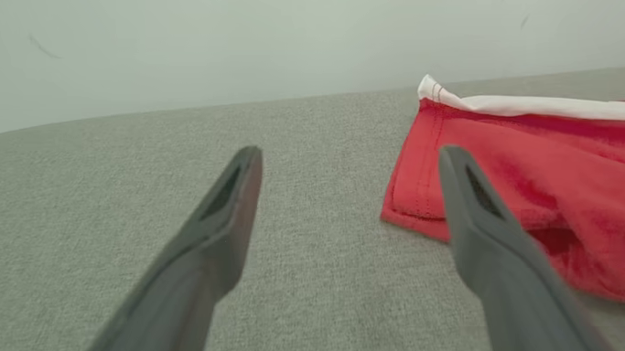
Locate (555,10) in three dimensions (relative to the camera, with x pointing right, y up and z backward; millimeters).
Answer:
(295, 199, -503)

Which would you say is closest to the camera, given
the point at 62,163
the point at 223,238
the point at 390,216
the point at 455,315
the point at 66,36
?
the point at 223,238

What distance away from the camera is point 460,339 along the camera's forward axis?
185 millimetres

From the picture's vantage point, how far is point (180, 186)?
28.8cm

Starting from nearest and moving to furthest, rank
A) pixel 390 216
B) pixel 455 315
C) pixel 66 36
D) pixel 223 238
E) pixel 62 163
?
pixel 223 238
pixel 455 315
pixel 390 216
pixel 62 163
pixel 66 36

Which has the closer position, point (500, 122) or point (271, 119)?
point (500, 122)

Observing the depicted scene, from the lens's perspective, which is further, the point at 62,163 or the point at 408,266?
the point at 62,163

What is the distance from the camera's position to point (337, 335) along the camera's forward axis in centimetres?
19.4

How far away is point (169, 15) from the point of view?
0.494 metres

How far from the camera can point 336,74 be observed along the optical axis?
0.541 meters

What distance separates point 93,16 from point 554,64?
0.558 metres

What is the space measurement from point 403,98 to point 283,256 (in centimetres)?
19.3

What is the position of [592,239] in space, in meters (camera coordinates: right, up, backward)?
(0.112, -0.026, -0.175)

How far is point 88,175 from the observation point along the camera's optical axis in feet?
1.036

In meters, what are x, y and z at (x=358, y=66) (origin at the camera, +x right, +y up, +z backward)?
(0.055, 0.134, -0.535)

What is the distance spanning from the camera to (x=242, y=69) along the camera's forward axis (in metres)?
0.533

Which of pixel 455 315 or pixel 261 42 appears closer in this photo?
pixel 455 315

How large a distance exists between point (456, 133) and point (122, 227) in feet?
0.661

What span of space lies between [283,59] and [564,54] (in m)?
0.357

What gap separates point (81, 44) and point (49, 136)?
6.85 inches

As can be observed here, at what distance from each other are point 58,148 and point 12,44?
0.243 meters

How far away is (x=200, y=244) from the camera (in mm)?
82

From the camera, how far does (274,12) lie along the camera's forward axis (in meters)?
0.495
